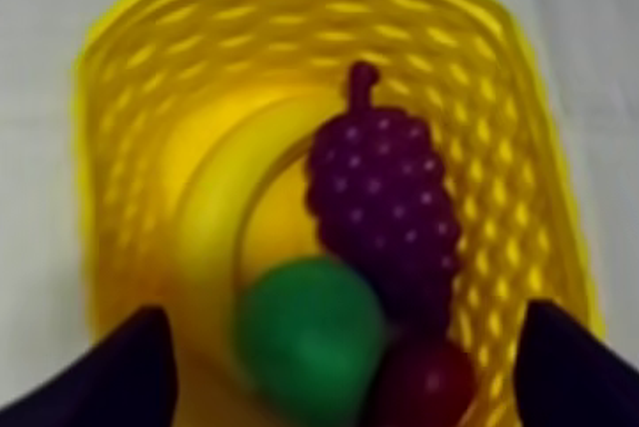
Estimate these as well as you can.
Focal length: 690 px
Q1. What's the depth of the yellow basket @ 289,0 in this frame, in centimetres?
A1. About 27.8 centimetres.

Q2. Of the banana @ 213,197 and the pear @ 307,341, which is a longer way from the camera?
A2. The banana.

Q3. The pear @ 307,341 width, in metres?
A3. About 0.061 metres.

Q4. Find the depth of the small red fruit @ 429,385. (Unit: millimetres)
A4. About 253 millimetres.

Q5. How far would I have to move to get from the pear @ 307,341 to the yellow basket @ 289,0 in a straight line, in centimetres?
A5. About 13.7 centimetres.

